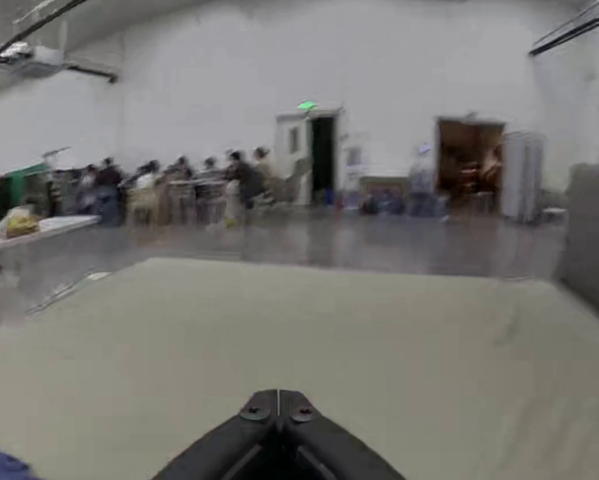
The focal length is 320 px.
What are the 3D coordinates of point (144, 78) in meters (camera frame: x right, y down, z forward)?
(-4.018, -4.330, 7.270)

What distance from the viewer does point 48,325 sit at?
799 mm

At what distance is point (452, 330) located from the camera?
833mm

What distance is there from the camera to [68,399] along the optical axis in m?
0.502

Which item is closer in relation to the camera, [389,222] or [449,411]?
[449,411]

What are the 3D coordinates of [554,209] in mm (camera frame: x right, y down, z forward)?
(4510, -567, 4624)

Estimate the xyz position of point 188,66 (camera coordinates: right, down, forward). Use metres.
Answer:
(-2.661, -4.317, 7.014)

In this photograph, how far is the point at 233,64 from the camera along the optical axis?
268.75 inches

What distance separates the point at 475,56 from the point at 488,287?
7.035m

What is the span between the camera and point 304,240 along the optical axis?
14.056 ft

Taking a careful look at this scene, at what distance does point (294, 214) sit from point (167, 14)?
21.057ft

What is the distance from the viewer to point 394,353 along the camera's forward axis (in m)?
0.742

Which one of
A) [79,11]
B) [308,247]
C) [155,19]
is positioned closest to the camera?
[308,247]

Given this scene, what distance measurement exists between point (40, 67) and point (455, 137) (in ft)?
28.996

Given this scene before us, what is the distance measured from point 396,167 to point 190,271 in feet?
20.265

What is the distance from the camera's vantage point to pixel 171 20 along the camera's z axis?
6.794 meters

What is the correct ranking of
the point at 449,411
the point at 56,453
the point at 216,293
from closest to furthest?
the point at 56,453 → the point at 449,411 → the point at 216,293

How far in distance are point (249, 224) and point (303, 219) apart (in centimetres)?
100.0

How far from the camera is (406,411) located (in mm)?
540

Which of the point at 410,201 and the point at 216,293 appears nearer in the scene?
the point at 216,293

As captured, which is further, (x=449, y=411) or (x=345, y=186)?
(x=345, y=186)

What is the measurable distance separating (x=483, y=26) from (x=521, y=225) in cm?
445.3

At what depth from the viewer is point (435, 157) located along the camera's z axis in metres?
6.489
